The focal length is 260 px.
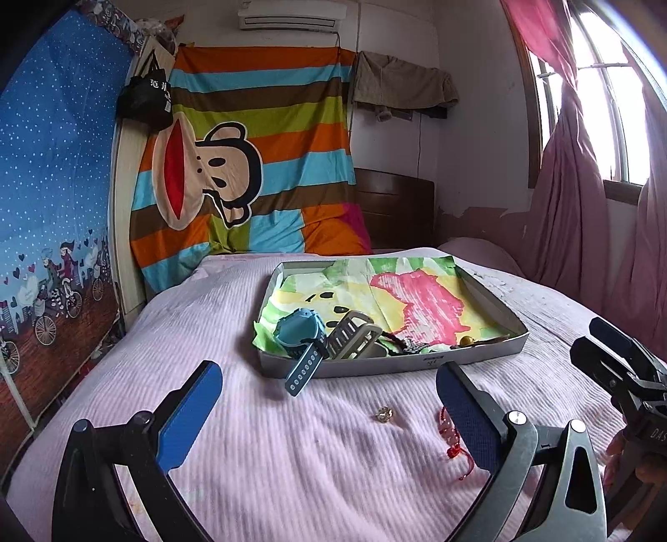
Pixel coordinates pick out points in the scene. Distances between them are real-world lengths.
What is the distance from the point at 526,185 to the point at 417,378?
124.9cm

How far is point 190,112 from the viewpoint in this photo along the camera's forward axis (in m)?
1.068

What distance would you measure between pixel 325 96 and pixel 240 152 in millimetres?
677

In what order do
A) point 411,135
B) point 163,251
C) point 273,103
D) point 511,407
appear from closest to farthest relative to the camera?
point 511,407 → point 163,251 → point 273,103 → point 411,135

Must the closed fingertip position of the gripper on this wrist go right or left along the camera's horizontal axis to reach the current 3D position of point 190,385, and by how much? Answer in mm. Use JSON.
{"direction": "left", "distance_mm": 53}

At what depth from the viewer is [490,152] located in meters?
1.127

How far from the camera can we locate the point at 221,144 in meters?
1.228

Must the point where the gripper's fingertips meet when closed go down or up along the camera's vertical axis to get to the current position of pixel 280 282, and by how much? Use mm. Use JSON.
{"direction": "up", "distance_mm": 49}

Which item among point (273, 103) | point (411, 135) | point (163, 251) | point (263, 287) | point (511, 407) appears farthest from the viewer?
point (411, 135)

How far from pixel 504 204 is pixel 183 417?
149.9 centimetres

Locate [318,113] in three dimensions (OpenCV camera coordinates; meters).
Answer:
(-0.073, -1.124, 1.347)

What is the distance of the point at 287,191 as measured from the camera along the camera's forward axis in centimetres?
135.1

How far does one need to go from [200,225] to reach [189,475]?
1.203 metres

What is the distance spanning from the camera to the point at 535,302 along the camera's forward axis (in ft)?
1.224

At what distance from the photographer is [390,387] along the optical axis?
234 millimetres

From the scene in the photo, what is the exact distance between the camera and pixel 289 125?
1.342 meters

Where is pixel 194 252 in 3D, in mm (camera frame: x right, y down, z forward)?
(-641, -184, 1088)

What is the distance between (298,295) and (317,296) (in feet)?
0.098

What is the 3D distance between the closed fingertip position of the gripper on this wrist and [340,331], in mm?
126

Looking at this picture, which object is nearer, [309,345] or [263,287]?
[309,345]

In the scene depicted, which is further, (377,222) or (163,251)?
(377,222)

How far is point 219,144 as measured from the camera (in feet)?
4.007

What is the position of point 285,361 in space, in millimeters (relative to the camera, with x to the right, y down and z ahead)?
(-42, 67, 235)

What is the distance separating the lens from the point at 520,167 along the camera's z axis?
921 mm

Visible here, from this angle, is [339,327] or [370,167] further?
[370,167]

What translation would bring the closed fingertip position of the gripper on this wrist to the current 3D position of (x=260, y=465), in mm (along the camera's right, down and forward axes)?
(-46, 82, 8)

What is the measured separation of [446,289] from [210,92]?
1700 millimetres
